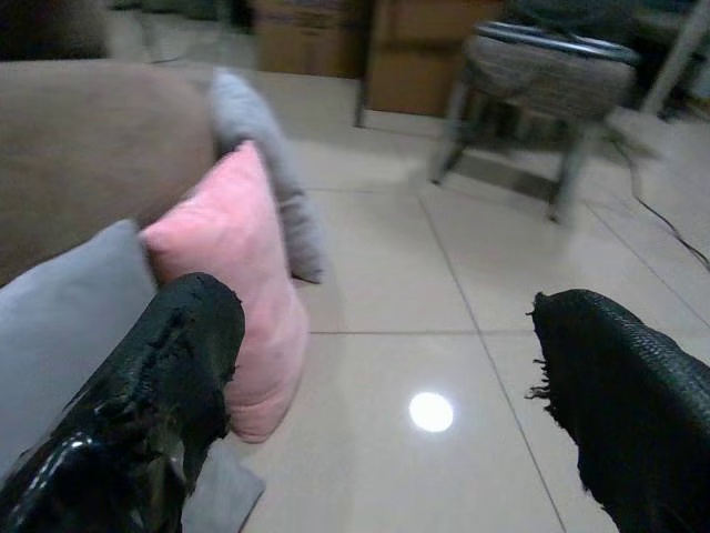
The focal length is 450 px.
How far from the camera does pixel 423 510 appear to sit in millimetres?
627

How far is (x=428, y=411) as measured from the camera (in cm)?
75.0

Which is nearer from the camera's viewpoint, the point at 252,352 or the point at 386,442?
the point at 252,352

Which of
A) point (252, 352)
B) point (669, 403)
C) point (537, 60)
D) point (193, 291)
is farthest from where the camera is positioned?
point (537, 60)

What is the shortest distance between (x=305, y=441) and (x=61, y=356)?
41.6 centimetres

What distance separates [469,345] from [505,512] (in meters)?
0.300

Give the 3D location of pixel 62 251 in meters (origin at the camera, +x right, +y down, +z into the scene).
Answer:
(-0.274, -0.010, 0.428)

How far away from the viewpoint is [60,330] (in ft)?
1.152

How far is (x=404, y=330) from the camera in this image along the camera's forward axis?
0.882 metres

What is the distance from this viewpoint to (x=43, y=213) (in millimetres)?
425

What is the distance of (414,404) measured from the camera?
758mm

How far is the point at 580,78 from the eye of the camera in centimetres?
107.1

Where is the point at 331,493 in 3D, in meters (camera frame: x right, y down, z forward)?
(-0.031, 0.320, 0.627)

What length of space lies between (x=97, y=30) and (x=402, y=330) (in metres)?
0.807

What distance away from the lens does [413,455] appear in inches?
27.04

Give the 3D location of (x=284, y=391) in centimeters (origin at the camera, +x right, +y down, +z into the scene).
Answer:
(-10.2, 19.0, 66.9)

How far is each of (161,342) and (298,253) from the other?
0.835 m

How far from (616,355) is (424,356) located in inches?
30.94

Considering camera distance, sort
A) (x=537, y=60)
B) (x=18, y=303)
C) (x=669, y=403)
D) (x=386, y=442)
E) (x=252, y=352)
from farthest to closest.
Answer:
(x=537, y=60) → (x=386, y=442) → (x=252, y=352) → (x=18, y=303) → (x=669, y=403)

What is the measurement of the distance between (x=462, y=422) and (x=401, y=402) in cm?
10.4

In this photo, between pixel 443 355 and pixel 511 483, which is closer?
pixel 511 483

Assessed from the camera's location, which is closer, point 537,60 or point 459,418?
point 459,418

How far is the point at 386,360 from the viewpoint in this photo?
0.821 metres
